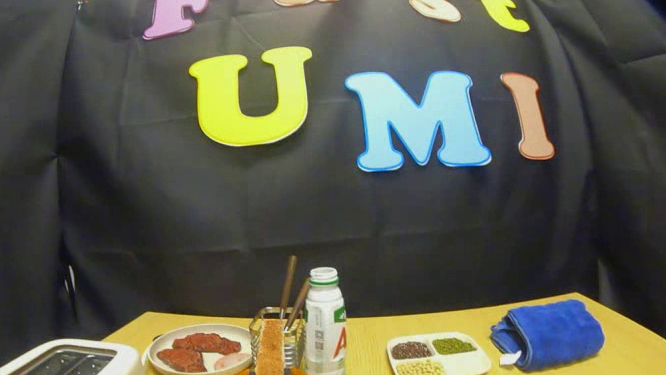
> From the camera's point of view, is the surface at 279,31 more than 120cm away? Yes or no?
no
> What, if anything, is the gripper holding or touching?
No gripper is visible in the photo, and nothing appears to be held.
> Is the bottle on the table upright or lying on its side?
Upright
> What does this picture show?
A wooden table with a plate of reddish-brown food, a wire basket, a bottle, a divided dish of small grains or beans and a blue cloth, in front of a black backdrop with colourful letters.
